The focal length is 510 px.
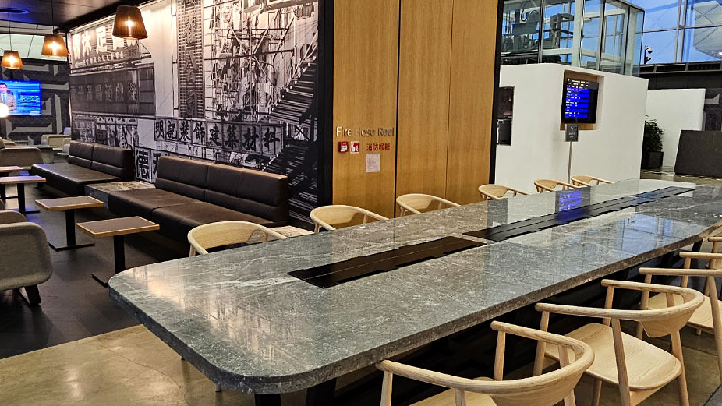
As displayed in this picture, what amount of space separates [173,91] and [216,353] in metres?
6.01

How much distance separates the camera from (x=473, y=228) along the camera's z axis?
299 centimetres

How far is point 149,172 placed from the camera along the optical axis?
24.6ft

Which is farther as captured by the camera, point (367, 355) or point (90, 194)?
point (90, 194)

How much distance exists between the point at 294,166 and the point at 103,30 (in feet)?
19.4

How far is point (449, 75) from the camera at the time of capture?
17.1ft

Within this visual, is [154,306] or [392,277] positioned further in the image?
[392,277]

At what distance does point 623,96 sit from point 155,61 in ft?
24.8

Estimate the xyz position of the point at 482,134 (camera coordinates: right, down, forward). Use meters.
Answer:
(1.38, -0.78, 5.72)

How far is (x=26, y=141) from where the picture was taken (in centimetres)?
1717

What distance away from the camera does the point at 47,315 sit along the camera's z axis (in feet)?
12.2

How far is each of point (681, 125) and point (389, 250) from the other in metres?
13.2

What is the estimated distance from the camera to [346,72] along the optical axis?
4346mm

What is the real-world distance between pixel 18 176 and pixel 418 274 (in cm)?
716

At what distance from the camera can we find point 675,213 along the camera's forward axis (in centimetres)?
356

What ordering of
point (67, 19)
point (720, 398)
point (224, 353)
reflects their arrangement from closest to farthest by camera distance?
point (224, 353), point (720, 398), point (67, 19)

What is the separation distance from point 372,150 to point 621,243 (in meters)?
2.47

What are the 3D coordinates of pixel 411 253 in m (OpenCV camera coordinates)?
(0.24, 0.23, 2.45)

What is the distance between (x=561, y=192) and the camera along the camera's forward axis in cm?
451

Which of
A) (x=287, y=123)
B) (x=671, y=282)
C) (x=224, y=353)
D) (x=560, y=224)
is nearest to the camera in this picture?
(x=224, y=353)

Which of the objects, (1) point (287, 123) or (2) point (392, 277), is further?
(1) point (287, 123)

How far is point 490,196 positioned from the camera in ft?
16.5

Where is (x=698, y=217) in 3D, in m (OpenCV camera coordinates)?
(2.29, 0.09, 3.41)
